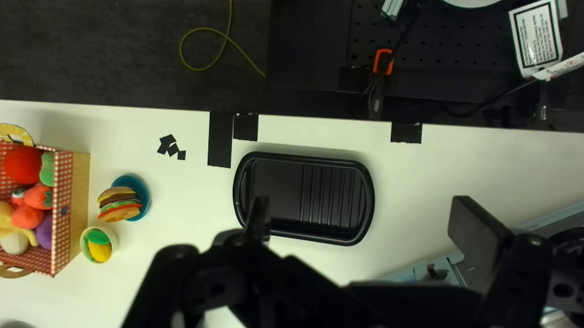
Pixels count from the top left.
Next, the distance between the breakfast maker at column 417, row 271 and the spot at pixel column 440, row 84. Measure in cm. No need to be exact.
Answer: about 31 centimeters
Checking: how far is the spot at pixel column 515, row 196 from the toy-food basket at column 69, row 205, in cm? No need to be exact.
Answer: about 85 centimeters
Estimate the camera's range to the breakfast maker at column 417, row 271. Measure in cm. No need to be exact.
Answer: about 55 centimeters
